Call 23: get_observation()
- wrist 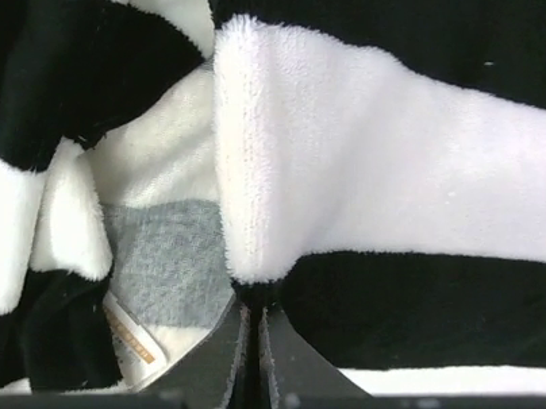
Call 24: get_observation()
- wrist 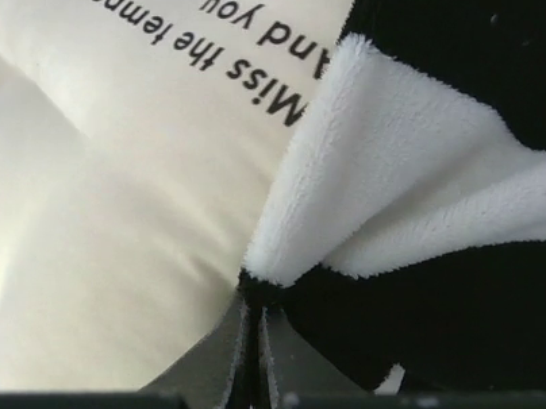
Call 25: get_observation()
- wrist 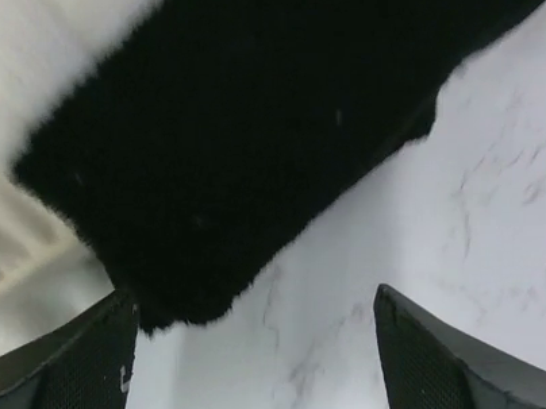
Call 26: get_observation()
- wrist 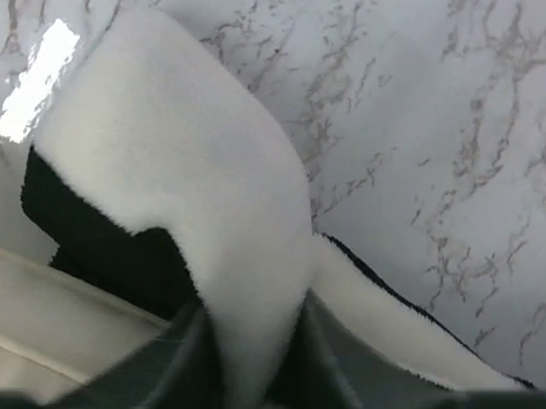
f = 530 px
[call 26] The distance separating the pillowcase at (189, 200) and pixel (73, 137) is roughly 4 cm.
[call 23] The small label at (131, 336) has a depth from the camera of 23 cm.
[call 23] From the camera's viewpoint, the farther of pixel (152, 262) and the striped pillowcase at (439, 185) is pixel (152, 262).
